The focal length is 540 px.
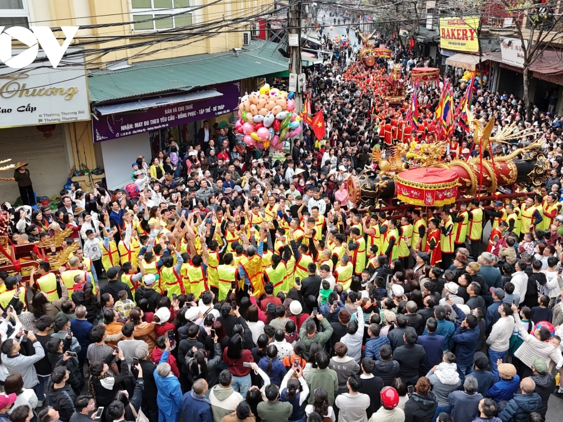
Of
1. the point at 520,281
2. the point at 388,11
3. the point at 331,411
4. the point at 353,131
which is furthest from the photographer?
the point at 388,11

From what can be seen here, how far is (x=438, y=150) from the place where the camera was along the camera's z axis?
33.5ft

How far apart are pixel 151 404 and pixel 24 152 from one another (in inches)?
348

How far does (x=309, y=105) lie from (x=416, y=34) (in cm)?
2309

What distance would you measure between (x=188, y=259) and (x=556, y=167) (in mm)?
9035

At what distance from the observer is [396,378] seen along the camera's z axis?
5191 mm

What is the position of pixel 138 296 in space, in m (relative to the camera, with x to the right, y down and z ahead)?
(-1.77, 1.05, 6.79)

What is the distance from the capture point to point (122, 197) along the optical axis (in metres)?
10.1

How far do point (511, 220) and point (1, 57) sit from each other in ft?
26.6

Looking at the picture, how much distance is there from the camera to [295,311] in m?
6.19

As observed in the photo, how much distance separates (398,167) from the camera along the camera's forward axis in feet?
32.9

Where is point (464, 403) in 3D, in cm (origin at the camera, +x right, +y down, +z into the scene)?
(167, 176, 489)

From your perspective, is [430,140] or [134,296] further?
[430,140]

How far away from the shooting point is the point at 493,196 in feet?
34.3

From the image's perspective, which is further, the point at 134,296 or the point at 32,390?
the point at 134,296

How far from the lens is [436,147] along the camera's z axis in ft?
33.5

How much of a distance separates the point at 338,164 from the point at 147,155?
16.8 ft

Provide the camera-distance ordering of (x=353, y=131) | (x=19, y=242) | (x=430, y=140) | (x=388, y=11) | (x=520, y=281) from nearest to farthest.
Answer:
1. (x=520, y=281)
2. (x=19, y=242)
3. (x=430, y=140)
4. (x=353, y=131)
5. (x=388, y=11)

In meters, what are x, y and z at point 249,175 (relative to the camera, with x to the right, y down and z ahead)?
(-0.71, -0.79, 12.30)

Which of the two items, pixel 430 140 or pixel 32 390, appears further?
pixel 430 140

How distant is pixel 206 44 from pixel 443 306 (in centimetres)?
1311

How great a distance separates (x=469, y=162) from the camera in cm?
1038

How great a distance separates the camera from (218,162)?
13.6m
